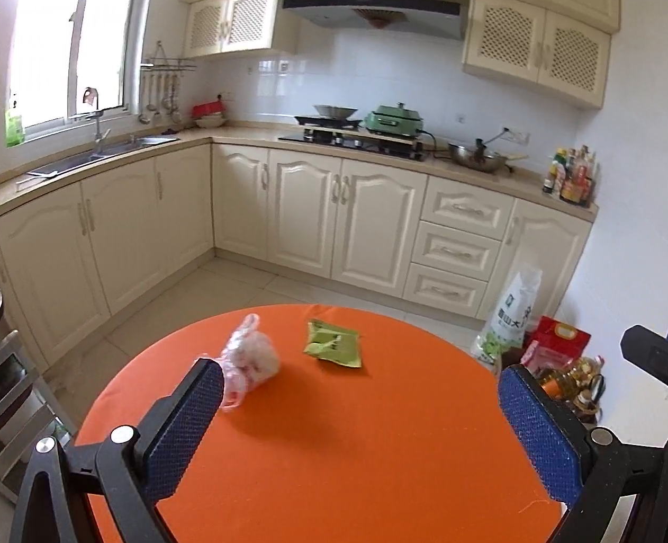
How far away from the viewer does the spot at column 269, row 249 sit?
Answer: 2.03 m
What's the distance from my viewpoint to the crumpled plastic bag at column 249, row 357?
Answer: 0.36 m
